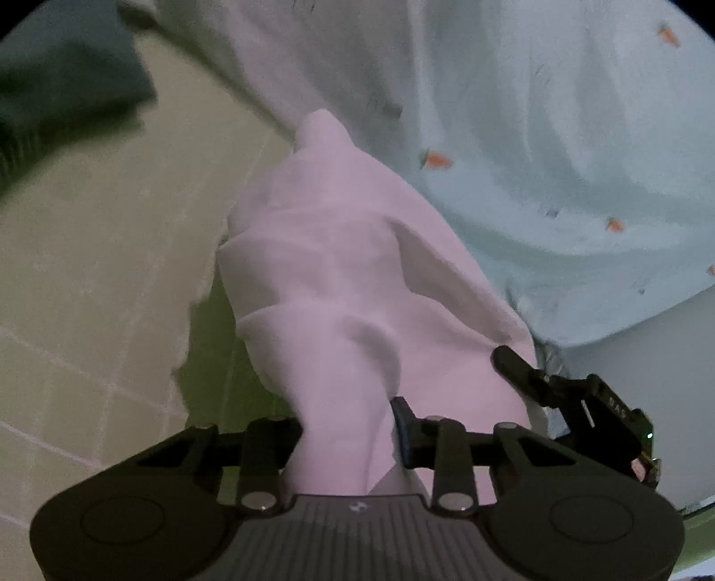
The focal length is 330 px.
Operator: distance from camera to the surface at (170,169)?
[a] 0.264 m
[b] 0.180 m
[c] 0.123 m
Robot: a
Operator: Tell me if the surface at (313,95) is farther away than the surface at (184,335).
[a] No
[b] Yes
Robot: b
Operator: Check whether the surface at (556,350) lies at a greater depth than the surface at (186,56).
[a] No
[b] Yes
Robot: b
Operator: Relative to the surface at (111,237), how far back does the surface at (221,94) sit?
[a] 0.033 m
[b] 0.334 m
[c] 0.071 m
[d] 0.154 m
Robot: d
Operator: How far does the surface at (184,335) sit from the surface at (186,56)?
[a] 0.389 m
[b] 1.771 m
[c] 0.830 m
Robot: a
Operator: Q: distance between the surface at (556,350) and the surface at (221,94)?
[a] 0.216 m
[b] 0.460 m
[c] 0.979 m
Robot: c
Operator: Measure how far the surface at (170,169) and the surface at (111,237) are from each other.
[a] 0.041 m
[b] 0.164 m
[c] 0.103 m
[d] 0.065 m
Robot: c
